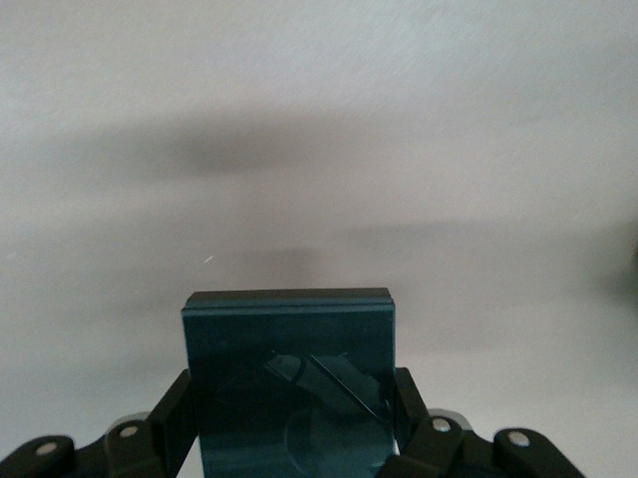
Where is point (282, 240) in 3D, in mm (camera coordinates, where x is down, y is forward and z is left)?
(0, 208, 21)

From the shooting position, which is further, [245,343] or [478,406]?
[478,406]

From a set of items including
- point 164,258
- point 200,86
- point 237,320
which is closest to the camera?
point 237,320

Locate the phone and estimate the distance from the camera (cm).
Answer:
[290, 369], 12.9 cm

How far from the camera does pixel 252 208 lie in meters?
0.201

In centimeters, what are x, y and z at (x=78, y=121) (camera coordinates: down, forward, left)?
(-5.7, 18.4, 11.7)

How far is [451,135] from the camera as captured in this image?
18.9cm

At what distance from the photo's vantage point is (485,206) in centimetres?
20.2

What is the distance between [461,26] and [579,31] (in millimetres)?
54

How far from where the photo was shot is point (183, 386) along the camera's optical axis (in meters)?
0.137

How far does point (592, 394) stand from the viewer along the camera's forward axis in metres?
0.250

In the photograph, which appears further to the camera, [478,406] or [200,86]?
[478,406]

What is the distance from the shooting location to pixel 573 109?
18.5 cm

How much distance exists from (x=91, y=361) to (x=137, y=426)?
0.155m

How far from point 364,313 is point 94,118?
0.523ft

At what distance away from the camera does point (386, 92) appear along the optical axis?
181 millimetres

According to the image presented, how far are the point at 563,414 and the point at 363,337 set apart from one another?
0.706 feet

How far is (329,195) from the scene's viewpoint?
19.9 centimetres
